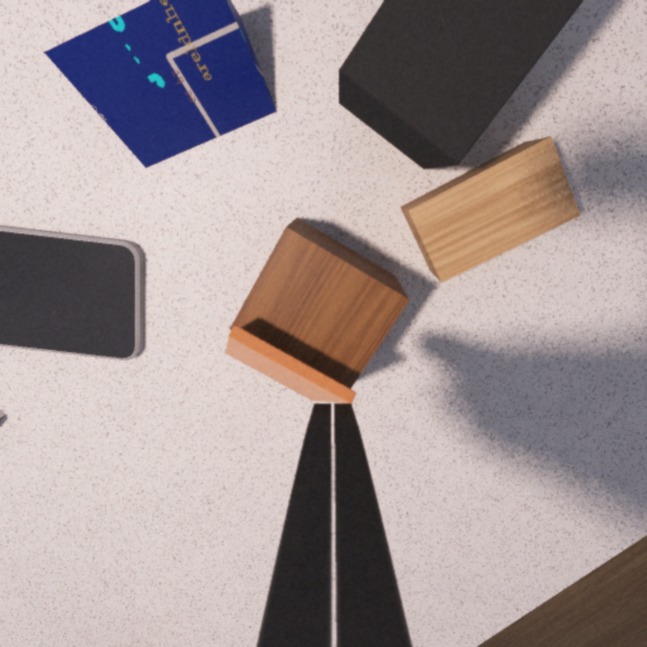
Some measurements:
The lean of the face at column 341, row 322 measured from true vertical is 90°.
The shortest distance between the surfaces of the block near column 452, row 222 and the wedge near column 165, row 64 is 81 millimetres.
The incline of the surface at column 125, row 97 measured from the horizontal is 48°.
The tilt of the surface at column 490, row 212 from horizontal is 0°.
